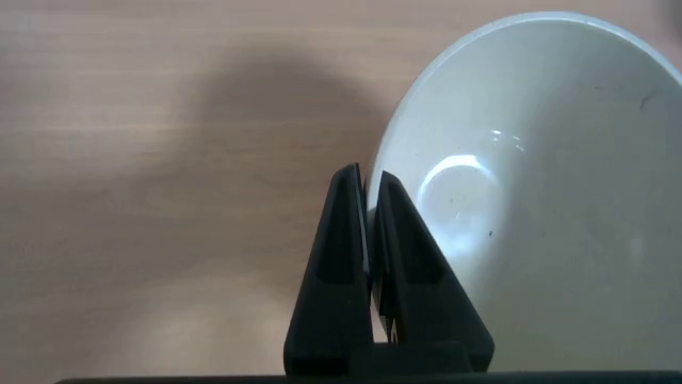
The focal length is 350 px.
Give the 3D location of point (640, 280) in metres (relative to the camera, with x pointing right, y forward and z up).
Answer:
(0.127, 0.146, -0.035)

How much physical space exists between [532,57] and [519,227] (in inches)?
3.19

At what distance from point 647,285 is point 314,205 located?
0.149 meters

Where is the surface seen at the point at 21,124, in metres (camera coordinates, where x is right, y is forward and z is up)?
(-0.140, 0.151, 0.032)

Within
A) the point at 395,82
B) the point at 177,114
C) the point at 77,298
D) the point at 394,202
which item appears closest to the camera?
the point at 394,202

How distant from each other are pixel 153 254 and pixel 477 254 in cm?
14.9

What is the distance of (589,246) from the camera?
0.525ft

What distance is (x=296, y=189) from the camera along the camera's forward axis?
0.178 m

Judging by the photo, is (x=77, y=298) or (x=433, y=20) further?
(x=433, y=20)

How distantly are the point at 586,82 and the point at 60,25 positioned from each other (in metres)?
0.251

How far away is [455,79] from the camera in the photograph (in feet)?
0.438

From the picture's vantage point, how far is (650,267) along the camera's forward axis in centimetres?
14.5

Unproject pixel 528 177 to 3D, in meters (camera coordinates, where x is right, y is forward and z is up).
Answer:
(0.092, 0.171, 0.009)

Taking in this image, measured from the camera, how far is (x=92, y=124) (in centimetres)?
16.1

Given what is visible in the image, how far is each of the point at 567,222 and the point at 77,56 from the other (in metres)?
0.255

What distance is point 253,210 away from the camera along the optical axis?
0.166m

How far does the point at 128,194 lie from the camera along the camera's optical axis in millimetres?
152

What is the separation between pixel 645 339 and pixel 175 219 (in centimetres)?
19.9

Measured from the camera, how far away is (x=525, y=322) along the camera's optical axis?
0.519ft

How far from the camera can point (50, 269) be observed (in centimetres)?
13.2

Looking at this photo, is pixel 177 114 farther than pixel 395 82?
No

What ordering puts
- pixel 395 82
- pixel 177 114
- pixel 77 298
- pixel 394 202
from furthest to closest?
1. pixel 395 82
2. pixel 177 114
3. pixel 77 298
4. pixel 394 202
